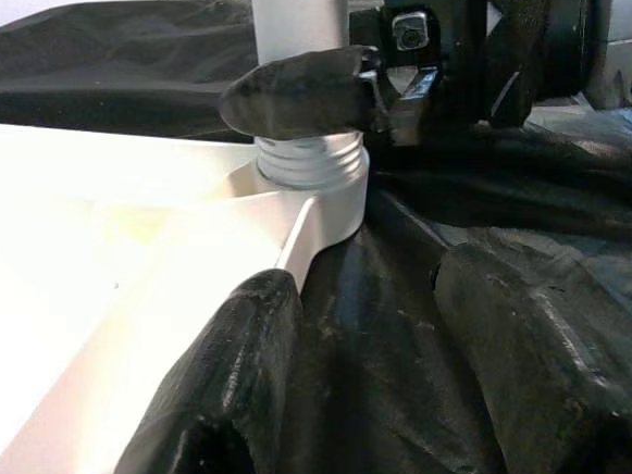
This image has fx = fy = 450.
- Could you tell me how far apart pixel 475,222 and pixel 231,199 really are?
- 4.3 in
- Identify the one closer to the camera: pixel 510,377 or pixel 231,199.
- Pixel 510,377
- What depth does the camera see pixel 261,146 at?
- 6.7 in
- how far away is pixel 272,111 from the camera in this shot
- 5.8 in
